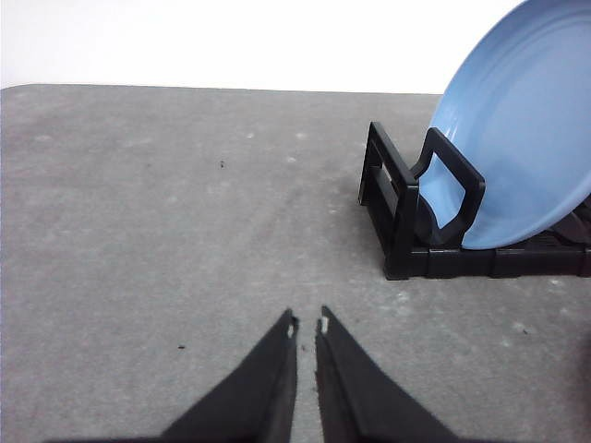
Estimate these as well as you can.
Q1. What's the camera's distance to the spot at (399, 365) (cm)? Just the number.
A1. 24.8

Q2. I'm wondering how far the spot at (399, 365) is from the spot at (97, 104). (in cm) Just the number.
A2. 55.0

Q3. distance from camera to the spot at (208, 412) (cm)? Just the number.
A3. 7.4

